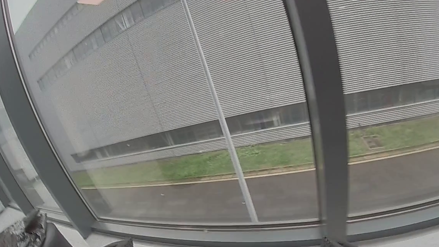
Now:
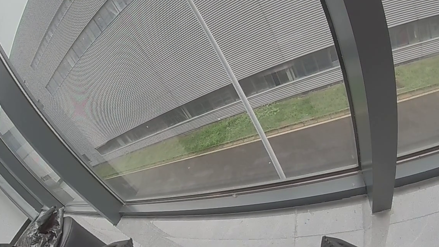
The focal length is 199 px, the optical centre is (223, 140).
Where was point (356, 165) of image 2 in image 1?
[317, 219]
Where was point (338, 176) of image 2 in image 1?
[301, 227]
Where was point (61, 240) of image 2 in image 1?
[44, 243]
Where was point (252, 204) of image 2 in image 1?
[220, 241]
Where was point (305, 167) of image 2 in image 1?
[275, 214]
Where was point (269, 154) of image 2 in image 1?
[244, 194]
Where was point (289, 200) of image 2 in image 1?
[254, 241]
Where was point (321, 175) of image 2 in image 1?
[287, 224]
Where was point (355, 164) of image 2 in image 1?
[316, 217]
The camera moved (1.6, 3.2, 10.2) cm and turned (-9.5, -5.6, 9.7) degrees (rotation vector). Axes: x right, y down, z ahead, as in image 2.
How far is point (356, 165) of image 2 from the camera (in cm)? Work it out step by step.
In image 1: (317, 219)
Lens distortion: too large to triangulate
Depth by eye ≈ 61.5 cm
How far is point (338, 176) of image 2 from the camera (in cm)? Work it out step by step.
In image 1: (301, 227)
Lens distortion: too large to triangulate
Depth by eye ≈ 65.0 cm
